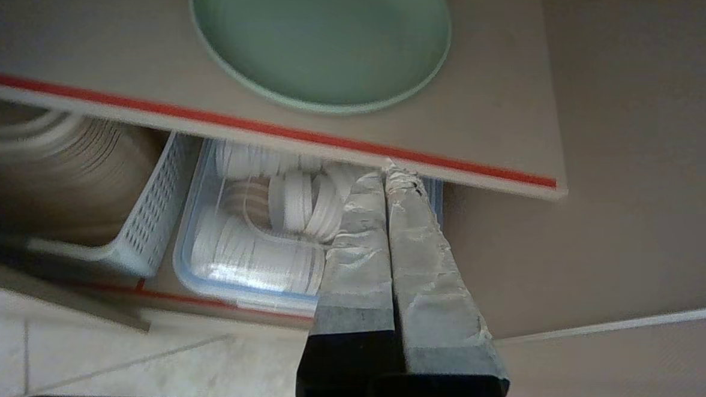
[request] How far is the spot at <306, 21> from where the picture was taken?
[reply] 33.0 cm.
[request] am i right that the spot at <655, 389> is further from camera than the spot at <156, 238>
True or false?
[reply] False.
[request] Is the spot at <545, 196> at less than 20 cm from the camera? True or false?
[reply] False.
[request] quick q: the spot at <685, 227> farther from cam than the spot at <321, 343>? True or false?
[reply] True.
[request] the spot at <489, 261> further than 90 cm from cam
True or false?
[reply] False.
